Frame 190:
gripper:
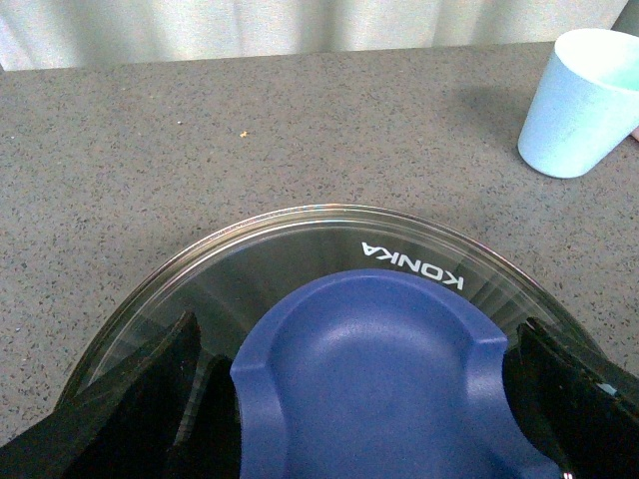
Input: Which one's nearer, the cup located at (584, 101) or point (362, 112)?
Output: The cup located at (584, 101)
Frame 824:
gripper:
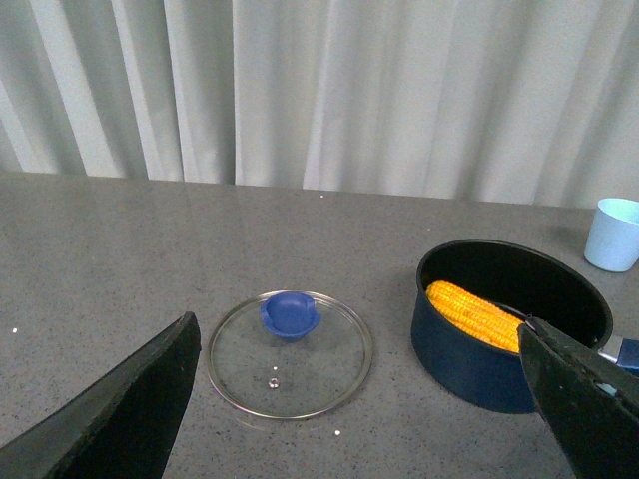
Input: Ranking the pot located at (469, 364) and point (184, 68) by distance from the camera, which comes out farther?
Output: Point (184, 68)
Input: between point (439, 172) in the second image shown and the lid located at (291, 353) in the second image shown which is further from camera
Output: Point (439, 172) in the second image shown
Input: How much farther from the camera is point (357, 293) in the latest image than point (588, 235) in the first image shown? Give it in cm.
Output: 22.3 centimeters
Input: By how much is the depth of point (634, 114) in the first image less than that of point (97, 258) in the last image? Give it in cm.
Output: 30.5 centimeters
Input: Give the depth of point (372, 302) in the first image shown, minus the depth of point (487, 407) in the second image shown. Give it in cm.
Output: -26.5 centimeters
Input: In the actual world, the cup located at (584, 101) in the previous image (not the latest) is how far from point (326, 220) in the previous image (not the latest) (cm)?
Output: Approx. 20.4 centimeters
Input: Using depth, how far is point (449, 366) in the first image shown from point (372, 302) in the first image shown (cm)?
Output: Approx. 2.0 centimeters
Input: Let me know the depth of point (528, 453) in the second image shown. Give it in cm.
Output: Approx. 32.3 centimeters
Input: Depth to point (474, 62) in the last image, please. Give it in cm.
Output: Approx. 60.2 centimeters
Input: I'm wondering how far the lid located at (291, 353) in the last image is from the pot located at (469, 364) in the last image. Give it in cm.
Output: Approx. 17.1 centimeters
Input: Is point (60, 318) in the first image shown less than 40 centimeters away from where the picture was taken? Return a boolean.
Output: True
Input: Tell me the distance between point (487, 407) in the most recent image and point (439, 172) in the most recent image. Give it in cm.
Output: Approx. 45.4 centimeters
